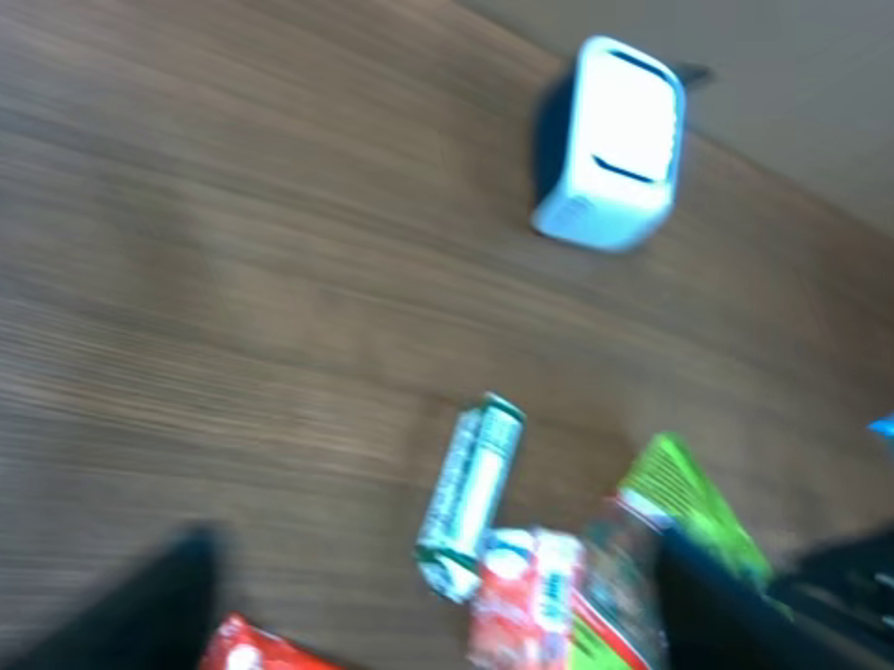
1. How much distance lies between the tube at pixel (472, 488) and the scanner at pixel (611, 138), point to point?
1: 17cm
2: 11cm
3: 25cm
3: 25cm
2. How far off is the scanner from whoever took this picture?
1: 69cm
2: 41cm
2: 41cm
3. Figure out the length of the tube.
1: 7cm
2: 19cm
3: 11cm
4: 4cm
3: 11cm
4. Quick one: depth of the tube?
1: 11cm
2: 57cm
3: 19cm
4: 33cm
4: 33cm
